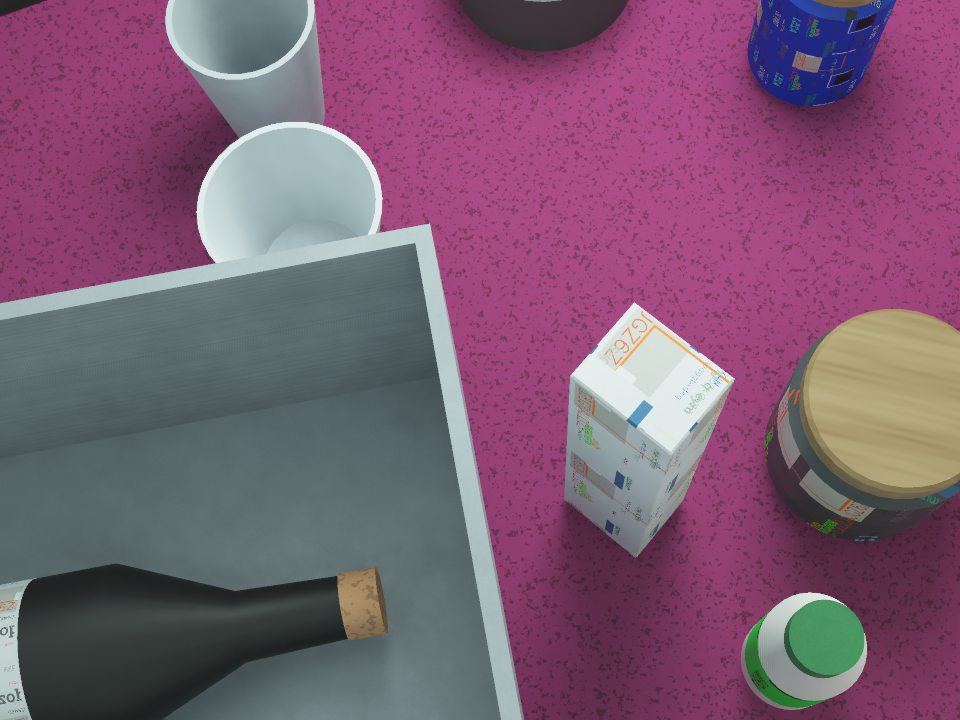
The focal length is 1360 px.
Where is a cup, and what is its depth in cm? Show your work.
Position in the image: (287, 192)
Edges: (198, 202), (374, 169)
Size in the image = sqrt((374 - 198)^2 + (202 - 169)^2) = 179 px
Physical size: about 8.3 cm
Depth = focal length * physical size / size in the image = 1360 * 8.3 / 179 = 63.1 cm
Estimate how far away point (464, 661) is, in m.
0.64
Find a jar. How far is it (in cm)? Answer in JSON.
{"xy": [870, 426], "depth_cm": 57.0}
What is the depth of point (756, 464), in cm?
66.3
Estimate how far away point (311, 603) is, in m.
0.60
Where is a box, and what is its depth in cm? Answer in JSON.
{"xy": [639, 427], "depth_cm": 46.7}
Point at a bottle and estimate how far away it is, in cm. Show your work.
Position in the image: (804, 652)
Edges: (779, 603), (826, 699)
Size in the image = sqrt((826 - 779)^2 + (699 - 603)^2) = 107 px
Physical size: about 4.3 cm
Depth = focal length * physical size / size in the image = 1360 * 4.3 / 107 = 54.7 cm
